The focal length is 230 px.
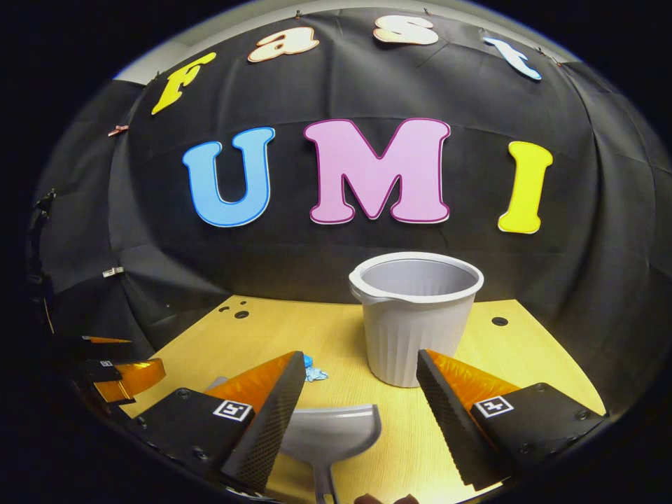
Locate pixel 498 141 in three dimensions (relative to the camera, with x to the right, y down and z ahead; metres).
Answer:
(0.349, -0.282, 0.341)

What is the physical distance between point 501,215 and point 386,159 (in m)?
0.308

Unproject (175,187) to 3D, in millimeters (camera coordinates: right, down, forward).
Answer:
(-489, -222, 525)

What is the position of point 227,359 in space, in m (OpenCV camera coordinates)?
(-0.267, 0.287, 0.438)

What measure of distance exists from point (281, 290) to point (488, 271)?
60.0cm

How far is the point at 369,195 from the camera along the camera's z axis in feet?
1.498

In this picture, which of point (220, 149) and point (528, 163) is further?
point (220, 149)

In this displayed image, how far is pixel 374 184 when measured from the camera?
440 mm

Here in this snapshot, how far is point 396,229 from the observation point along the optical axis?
19.55 inches

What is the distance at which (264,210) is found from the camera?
1.741 ft

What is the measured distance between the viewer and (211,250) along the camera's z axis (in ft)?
2.036

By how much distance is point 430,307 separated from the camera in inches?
9.95

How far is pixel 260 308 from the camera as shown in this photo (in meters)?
0.680

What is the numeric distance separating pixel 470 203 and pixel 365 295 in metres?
0.350

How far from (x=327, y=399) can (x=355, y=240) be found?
0.395m

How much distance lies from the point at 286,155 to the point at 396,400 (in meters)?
0.598

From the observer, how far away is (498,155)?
355 mm

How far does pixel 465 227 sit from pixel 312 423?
0.549 m

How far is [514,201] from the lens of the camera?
38.9 cm

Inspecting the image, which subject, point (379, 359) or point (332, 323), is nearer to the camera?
point (379, 359)

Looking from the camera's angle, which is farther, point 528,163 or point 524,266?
point 524,266
